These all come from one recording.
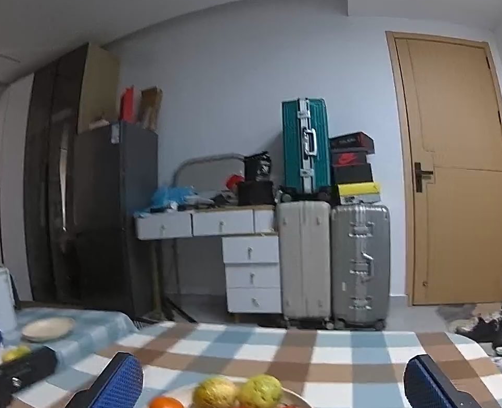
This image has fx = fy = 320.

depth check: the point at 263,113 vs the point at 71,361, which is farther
the point at 263,113
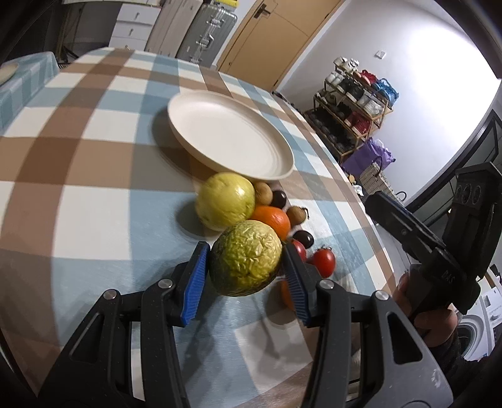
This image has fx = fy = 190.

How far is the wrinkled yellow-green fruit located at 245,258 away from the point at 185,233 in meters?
0.09 m
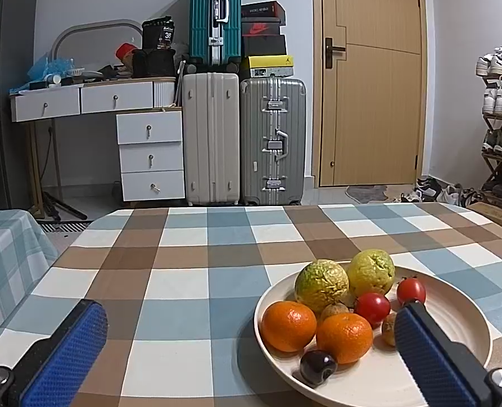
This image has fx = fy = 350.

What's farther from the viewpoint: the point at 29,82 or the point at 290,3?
the point at 290,3
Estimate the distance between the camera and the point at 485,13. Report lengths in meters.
1.81 m
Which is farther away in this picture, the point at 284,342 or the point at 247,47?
the point at 247,47
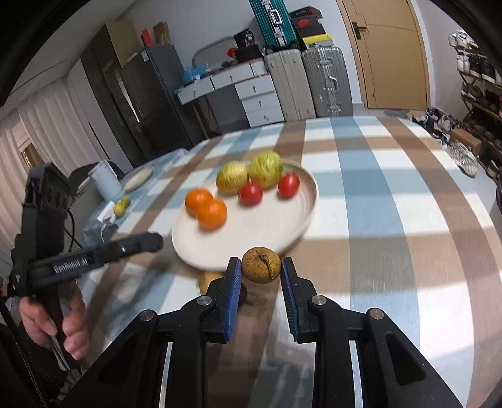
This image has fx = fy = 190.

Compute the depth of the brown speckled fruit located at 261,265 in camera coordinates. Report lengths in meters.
0.12 m
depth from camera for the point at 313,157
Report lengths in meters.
0.33 m
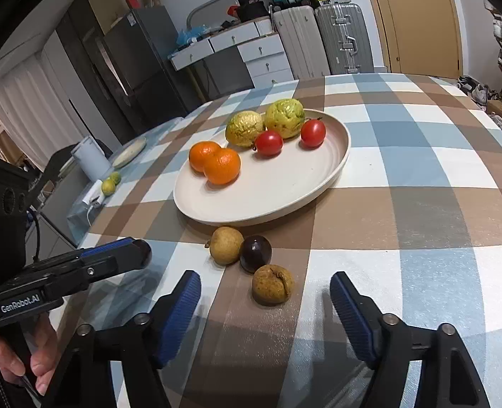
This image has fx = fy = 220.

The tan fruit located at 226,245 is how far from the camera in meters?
0.16 m
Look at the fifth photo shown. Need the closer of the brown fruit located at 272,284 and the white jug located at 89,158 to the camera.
the brown fruit
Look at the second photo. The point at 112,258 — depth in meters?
0.12 m
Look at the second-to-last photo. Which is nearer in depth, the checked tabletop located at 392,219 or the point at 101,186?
the checked tabletop located at 392,219
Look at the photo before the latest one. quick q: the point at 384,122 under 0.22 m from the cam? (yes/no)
no
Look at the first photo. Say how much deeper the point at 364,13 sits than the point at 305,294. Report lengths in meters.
0.51 m
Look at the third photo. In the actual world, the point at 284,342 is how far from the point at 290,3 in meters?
2.55 m
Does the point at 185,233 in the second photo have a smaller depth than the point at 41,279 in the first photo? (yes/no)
yes
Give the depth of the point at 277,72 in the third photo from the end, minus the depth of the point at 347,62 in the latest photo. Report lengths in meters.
0.56 m
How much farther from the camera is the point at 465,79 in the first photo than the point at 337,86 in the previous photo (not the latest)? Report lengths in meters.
0.91 m
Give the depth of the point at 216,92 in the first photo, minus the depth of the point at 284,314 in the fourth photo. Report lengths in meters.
2.59 m
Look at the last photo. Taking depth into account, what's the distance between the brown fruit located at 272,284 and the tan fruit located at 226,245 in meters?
0.05 m
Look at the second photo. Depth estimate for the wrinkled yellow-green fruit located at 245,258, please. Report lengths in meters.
0.10 m
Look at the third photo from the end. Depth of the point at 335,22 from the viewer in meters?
2.32 m
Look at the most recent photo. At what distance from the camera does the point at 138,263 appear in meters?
0.14 m
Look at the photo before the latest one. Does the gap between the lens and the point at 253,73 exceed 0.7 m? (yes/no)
yes
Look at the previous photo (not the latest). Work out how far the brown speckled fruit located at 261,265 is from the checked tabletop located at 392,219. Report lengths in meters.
0.17 m
